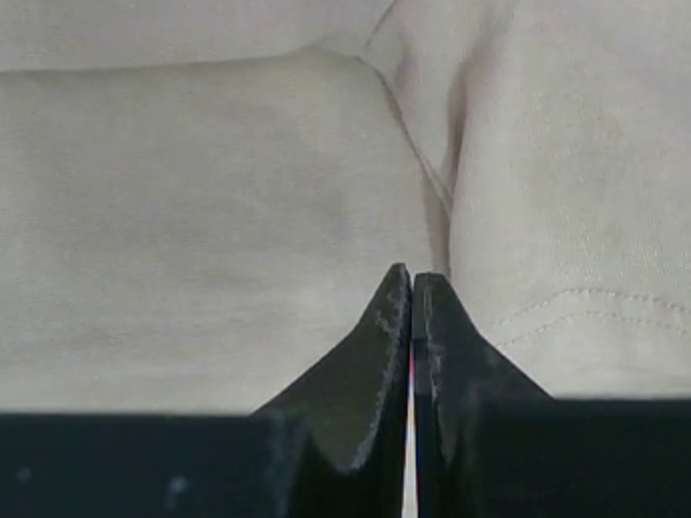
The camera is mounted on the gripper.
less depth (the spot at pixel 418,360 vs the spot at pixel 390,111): the spot at pixel 418,360
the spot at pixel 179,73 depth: 164 mm
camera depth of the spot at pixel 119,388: 185 mm
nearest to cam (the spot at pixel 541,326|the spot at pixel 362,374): the spot at pixel 362,374
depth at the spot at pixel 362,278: 185 mm
